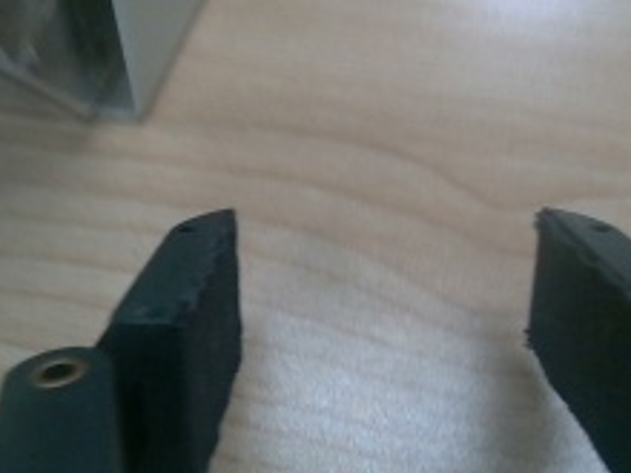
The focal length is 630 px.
### From this vantage point, how far off is the spot at [173, 376], in centimeters?
6.9cm

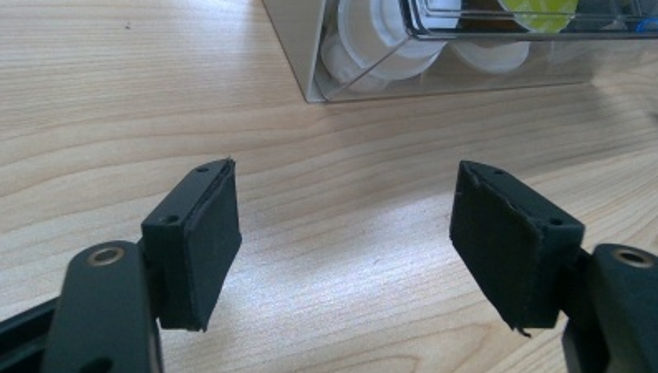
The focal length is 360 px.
### From this vantage point, how far off is the spot at [580, 329], in centimeters?
6.7cm

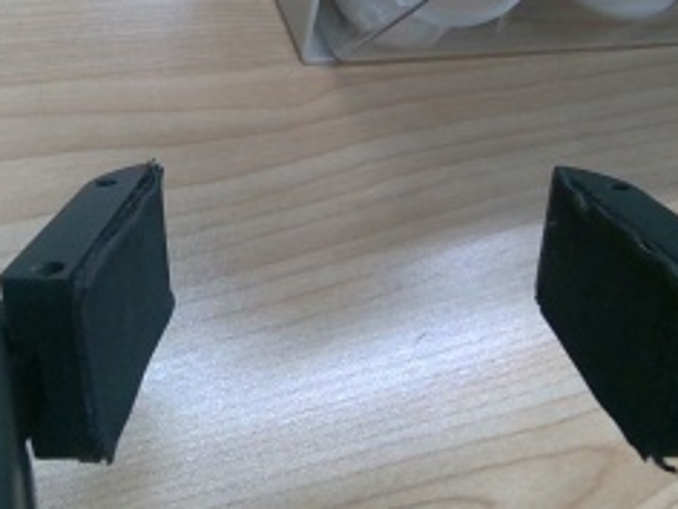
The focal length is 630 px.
### From this vantage point, how far off is the spot at [337, 421], in centimeters?
14.9cm

